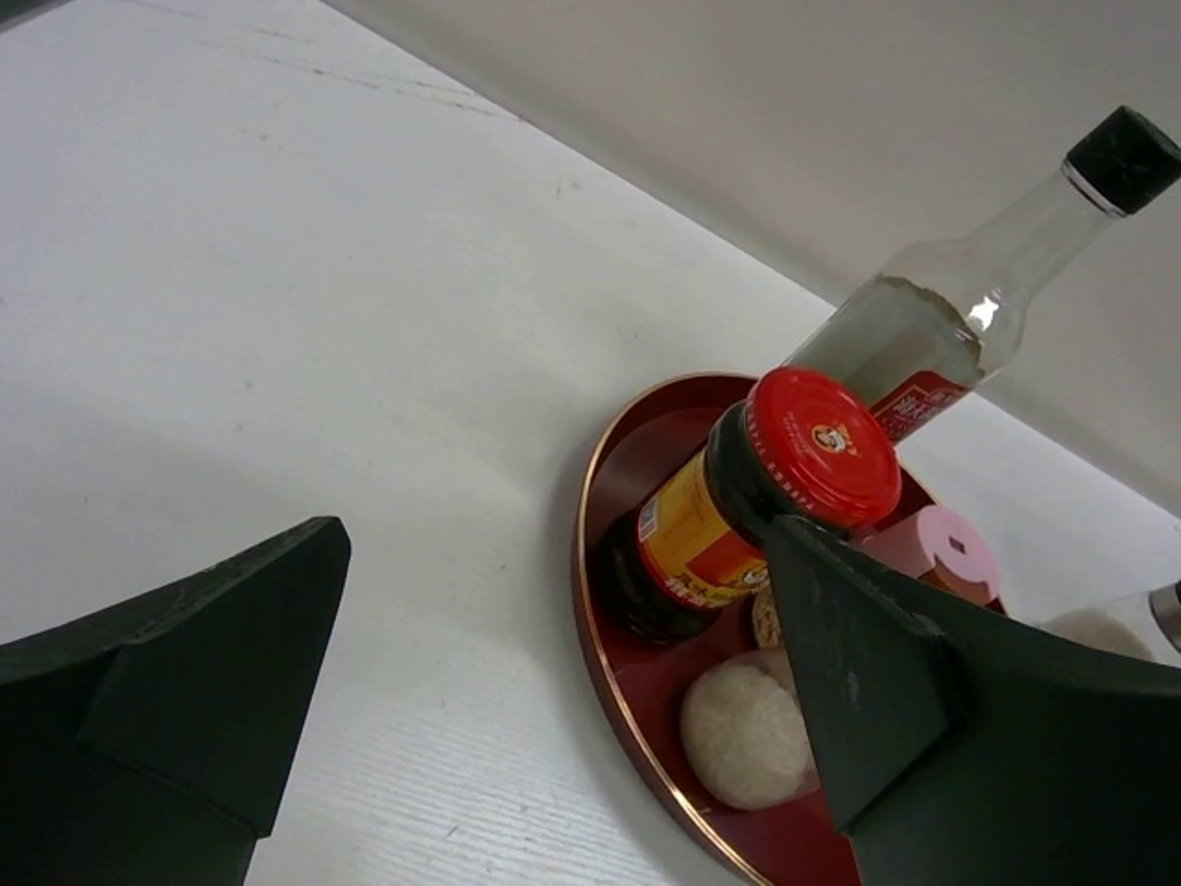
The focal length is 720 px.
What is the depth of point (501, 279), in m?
0.438
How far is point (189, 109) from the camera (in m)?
0.397
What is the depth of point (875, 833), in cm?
9.7
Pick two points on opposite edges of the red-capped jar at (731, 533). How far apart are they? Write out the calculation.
Physical size ≈ 13.9 cm
Opposite edges: (630, 628), (865, 409)
Apparent size = √((865 − 630)² + (628 − 409)²) = 321 px
